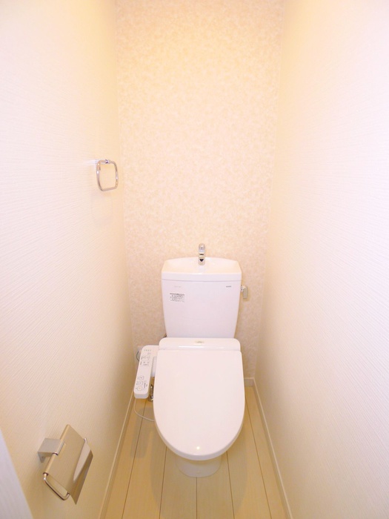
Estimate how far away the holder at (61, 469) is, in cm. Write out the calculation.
Opposite edges: (66, 425), (66, 500)
Real size: about 18.0 cm
Size in pixels = 500 - 425 = 75 px
Focal length: about 360 px
Distance from the camera = focal length * real size / size in pixels = 360 * 18.0 / 75 = 86.4 cm
